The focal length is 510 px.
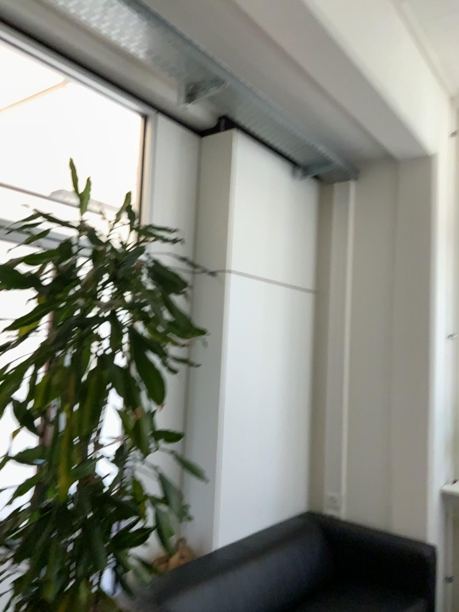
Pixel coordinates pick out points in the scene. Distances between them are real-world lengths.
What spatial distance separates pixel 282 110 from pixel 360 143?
2.07ft

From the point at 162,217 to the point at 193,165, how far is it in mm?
411

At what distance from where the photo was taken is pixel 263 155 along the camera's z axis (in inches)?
128

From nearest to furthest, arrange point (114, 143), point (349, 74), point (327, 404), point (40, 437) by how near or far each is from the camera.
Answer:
point (40, 437), point (349, 74), point (327, 404), point (114, 143)

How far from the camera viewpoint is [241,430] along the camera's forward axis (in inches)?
118

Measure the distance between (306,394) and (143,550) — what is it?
154 cm

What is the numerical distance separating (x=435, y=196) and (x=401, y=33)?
1.03 m

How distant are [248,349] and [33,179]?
271 cm

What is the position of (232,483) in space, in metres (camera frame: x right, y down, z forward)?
(0.02, 1.04, 2.90)

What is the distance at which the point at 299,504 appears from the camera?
346cm

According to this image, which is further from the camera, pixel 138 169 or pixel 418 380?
pixel 418 380

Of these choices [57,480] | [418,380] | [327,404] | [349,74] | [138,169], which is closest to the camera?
[57,480]

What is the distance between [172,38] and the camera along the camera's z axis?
2227 millimetres

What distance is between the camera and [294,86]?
2578mm

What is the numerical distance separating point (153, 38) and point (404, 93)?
60.3 inches

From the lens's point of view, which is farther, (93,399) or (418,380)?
(418,380)

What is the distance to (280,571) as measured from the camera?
108 inches

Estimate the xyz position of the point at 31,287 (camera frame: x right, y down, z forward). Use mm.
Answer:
(-618, -39, 1601)

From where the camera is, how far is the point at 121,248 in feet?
6.06

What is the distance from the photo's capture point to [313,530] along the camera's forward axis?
3166mm

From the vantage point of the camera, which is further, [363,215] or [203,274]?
[363,215]

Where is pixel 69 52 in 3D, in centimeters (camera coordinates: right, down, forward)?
(-72, -112, 232)

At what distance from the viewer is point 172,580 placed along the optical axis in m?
2.34
